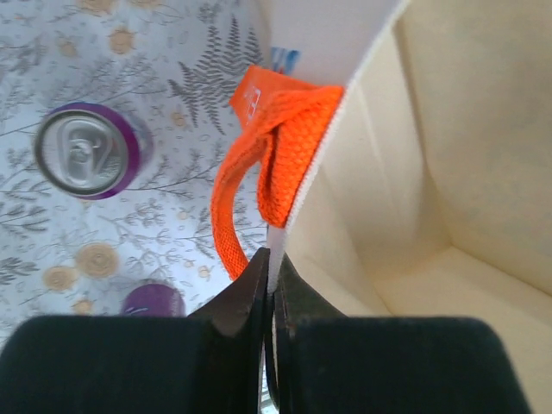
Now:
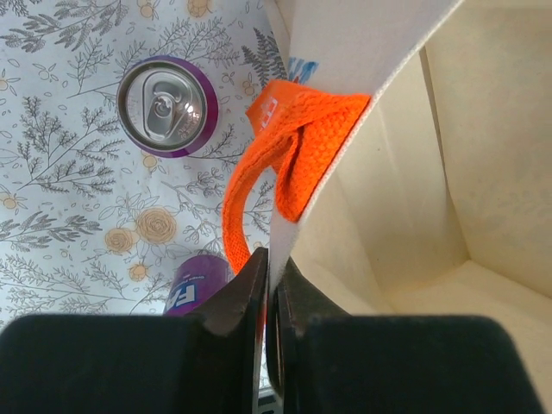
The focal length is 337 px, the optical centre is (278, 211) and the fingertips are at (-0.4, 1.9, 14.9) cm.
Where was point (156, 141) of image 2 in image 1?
[78, 186]
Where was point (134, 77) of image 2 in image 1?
[49, 125]
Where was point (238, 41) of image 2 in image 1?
[164, 75]
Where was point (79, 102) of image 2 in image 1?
[2, 143]
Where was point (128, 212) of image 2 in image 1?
[66, 249]
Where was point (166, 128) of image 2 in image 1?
[86, 173]
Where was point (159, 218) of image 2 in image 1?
[100, 252]
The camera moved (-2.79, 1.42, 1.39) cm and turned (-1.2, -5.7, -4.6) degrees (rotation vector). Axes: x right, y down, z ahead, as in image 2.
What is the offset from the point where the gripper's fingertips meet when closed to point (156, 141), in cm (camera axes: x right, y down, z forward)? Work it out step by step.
Match in image 1: (78, 186)
Lens distortion: small
Without the rotation = (78, 186) rotated by (1.2, 5.7, 4.6) degrees = (123, 166)
Disparity in x = 123 − 156 = -33 px
Pixels from centre = 123 − 278 = -155 px
Depth = (focal length × move right − pixels from centre × move ahead) / disparity = (337 × (-2.79) − (-155) × 1.39) / (-33) = (-940.23 − (-215.45)) / (-33) = -724.78 / (-33) = 22.0 cm
Right of the camera = (x − centre x) × depth / focal length = (156 − 278) × 22.0 / 337 = -8.0 cm
Down from the camera = (y − centre y) × depth / focal length = (141 − 211) × 22.0 / 337 = -4.6 cm
Offset = (right, down, depth) − fingertips = (-8.0, -4.6, 22.0) − (-0.4, 1.9, 14.9) = (-7.6, -6.5, 7.1) cm
Between the fingers? no
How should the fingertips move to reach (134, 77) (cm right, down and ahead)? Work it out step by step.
Match in image 1: (49, 125)
Lens distortion: small
Without the rotation = (49, 125) rotated by (1.2, 5.7, 4.6) degrees = (101, 107)
Disparity in x = 101 − 134 = -33 px
Pixels from centre = 101 − 278 = -177 px
Depth = (focal length × move right − pixels from centre × move ahead) / disparity = (337 × (-2.79) − (-177) × 1.39) / (-33) = (-940.23 − (-246.03)) / (-33) = -694.2 / (-33) = 21.0 cm
Right of the camera ≈ -9.1 cm
Down from the camera ≈ -8.5 cm
Offset = (right, down, depth) − fingertips = (-9.1, -8.5, 21.0) − (-0.4, 1.9, 14.9) = (-8.7, -10.4, 6.1) cm
Between the fingers? no
